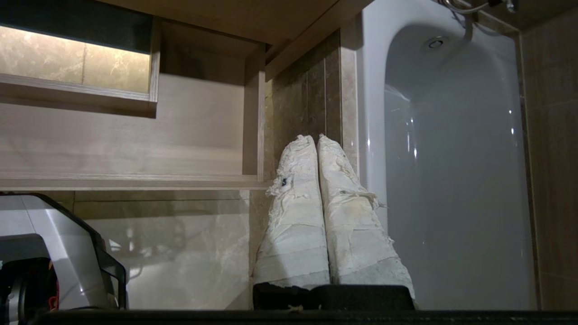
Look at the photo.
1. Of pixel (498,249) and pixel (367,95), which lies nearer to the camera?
pixel (367,95)
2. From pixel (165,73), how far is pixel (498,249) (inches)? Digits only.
44.9
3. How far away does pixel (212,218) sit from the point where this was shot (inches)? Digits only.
40.6
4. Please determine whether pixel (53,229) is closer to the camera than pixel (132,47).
Yes.
